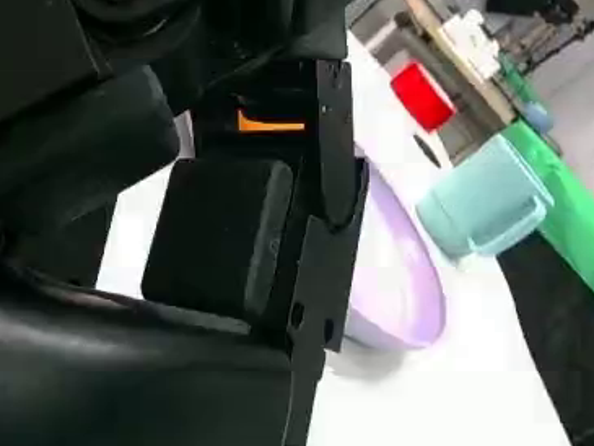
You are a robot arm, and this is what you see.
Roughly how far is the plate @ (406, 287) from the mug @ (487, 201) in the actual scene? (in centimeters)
Approx. 18.9 centimeters.

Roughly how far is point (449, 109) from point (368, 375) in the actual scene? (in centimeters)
Approx. 66.1 centimeters.

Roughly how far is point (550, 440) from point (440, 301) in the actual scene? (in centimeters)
Approx. 19.0 centimeters.

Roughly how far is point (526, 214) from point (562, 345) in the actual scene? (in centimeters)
Approx. 43.5 centimeters.

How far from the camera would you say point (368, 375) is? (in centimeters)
Approx. 29.5 centimeters.

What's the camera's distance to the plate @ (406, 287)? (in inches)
Approx. 14.6 inches.

